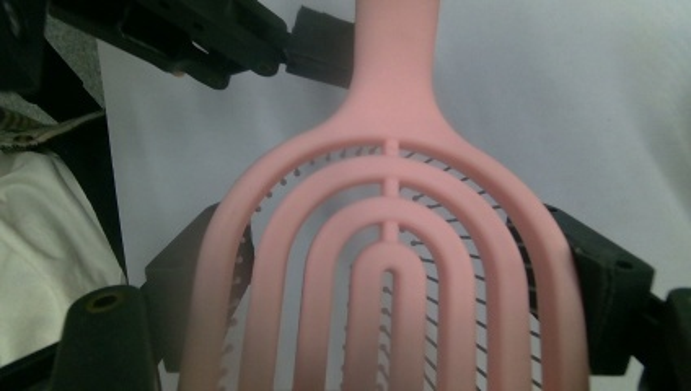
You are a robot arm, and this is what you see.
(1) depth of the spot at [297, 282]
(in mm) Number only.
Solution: 178
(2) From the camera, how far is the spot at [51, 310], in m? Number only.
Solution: 0.229
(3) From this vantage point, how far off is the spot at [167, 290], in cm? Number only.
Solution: 6.6
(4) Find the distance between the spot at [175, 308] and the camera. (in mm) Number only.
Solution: 67
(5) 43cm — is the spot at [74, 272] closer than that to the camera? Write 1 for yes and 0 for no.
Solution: 1
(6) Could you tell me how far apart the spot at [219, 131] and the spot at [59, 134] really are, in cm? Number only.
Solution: 24.2
